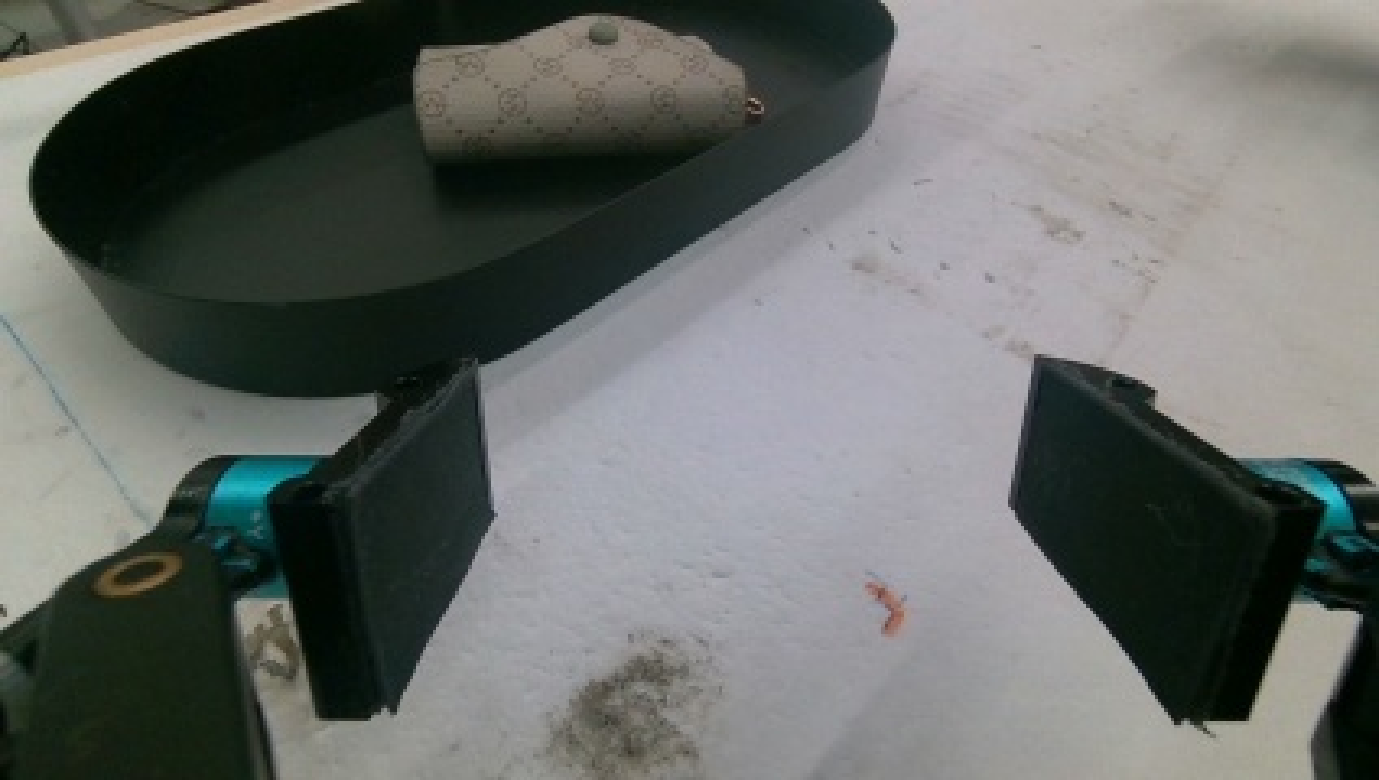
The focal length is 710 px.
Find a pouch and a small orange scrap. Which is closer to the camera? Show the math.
Pouch: at (570, 89), depth: about 23.0 cm
Small orange scrap: at (886, 606), depth: about 14.4 cm
Comparison: 14.4 < 23.0
Closer: small orange scrap
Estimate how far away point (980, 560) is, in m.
0.15
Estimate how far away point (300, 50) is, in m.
0.24
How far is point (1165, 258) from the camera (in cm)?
23.8
